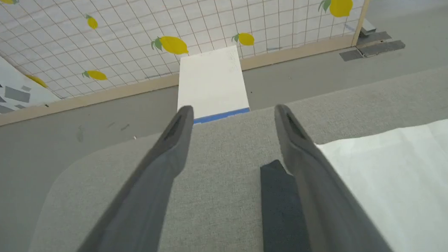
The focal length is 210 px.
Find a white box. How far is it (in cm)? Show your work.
Pixel: (213, 78)
Edges: (178, 93), (243, 78)
Size in pixels = √((243 − 178)² + (93 − 78)²) = 67 px
Real size ≈ 22.3 cm
Distance from the camera = focal length × real size / size in pixels = 210 × 22.3 / 67 = 69.9 cm
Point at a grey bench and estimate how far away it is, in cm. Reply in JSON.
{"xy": [219, 189], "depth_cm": 26.9}
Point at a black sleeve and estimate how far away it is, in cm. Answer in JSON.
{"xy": [279, 207], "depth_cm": 23.2}
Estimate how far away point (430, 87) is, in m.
0.304
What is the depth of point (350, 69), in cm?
79.8
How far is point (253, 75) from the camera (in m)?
0.889
